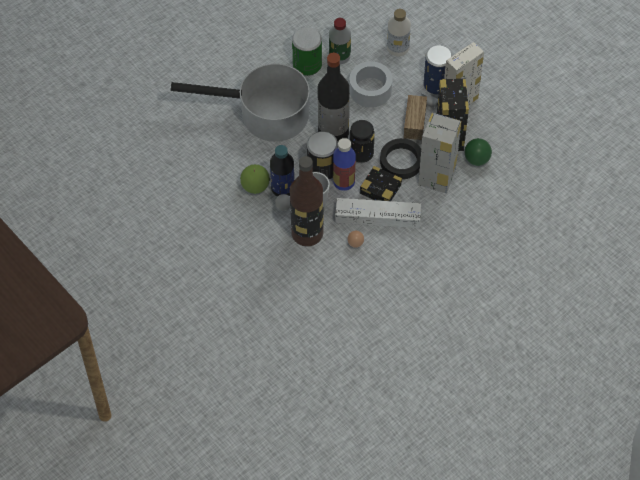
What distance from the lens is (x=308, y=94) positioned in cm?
401.3

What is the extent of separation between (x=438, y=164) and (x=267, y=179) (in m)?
0.409

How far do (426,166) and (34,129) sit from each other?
977 millimetres

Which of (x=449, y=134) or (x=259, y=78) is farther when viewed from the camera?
(x=259, y=78)

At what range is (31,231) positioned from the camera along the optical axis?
3.927 m

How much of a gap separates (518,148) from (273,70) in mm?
632

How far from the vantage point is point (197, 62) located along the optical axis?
4.184m

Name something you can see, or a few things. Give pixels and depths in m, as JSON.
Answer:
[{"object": "bottle", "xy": [398, 33], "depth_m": 4.111}, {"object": "jar", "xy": [362, 140], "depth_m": 3.939}]

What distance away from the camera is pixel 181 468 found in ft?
11.842

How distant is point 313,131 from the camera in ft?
13.359

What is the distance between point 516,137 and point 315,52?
53.8cm

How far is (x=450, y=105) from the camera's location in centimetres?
389.6

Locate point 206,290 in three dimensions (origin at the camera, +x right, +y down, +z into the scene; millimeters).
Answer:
(-264, 117, 3840)

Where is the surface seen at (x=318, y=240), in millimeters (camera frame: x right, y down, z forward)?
(-4, 1, 3898)

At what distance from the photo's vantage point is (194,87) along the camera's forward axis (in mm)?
4001

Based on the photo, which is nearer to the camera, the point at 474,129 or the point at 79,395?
the point at 79,395

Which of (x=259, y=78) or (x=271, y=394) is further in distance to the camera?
(x=259, y=78)

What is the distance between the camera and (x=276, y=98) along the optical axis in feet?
13.515
